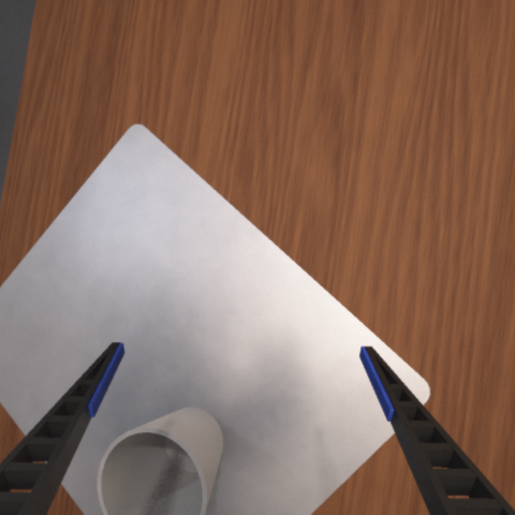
Query: Should the TCP slide left or right to align with pixel (187, 151)?
Result: left
Query: How far does the hand have to reach forward to get level with the cup?
Result: 0.090 m
Query: how much further forward from the gripper tips to pixel (187, 151)
Result: 0.228 m
Query: Wrist camera view: which way, up or down, to aim the gripper at the cup?
Result: down
Query: Left of the end effector or right of it, where's the cup?
Result: left
